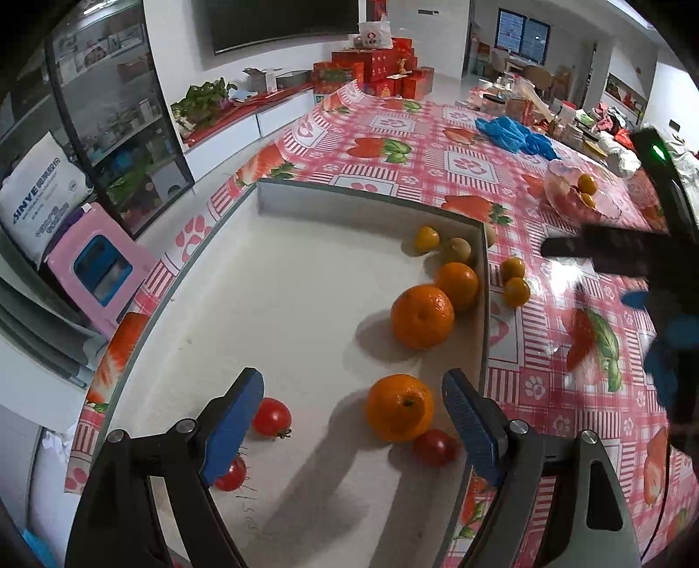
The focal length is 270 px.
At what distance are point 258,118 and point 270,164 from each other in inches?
59.83

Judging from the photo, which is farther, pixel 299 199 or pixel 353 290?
pixel 299 199

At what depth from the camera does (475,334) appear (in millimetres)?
161

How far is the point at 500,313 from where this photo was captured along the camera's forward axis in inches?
7.59

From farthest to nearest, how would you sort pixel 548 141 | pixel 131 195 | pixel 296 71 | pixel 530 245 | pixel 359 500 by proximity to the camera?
pixel 296 71 > pixel 131 195 > pixel 548 141 > pixel 530 245 > pixel 359 500

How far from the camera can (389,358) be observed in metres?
0.17

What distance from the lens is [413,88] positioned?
6.279 feet

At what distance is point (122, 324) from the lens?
5.69 inches

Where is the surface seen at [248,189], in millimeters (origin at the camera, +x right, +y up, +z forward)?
(-96, 102, 222)

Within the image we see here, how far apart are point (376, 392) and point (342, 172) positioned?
262 mm

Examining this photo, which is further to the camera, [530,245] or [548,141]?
[548,141]

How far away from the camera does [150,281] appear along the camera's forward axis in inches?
6.64

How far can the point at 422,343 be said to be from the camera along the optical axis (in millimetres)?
157

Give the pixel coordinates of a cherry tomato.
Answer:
(230, 474)

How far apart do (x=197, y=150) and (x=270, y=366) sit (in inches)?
58.28

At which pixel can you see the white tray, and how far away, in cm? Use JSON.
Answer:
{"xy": [306, 206], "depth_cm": 24.0}

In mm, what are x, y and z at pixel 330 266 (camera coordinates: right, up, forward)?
(-17, 26, 215)

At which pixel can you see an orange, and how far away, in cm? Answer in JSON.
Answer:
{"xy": [400, 407], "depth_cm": 12.4}

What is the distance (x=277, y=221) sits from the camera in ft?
0.81

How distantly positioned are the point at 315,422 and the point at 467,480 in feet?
0.31
